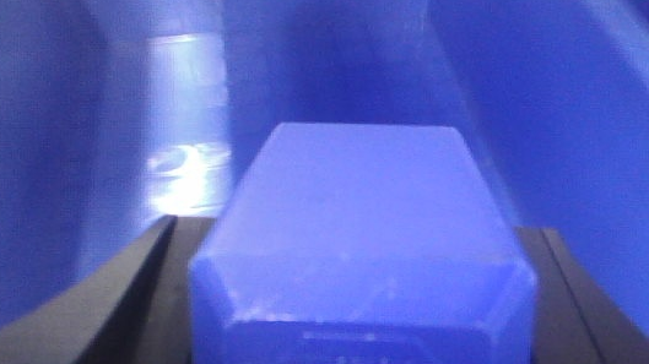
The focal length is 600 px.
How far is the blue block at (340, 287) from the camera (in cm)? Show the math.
Physical size: about 4.2 cm
Opposite edges: (191, 287), (534, 289)
Size in pixels = sqrt((534 - 191)^2 + (289 - 287)^2) = 343 px
Depth = focal length * physical size / size in pixels = 600 * 4.2 / 343 = 7.3 cm
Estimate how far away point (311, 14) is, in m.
0.518
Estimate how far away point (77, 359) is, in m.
0.069
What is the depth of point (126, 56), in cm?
50.6
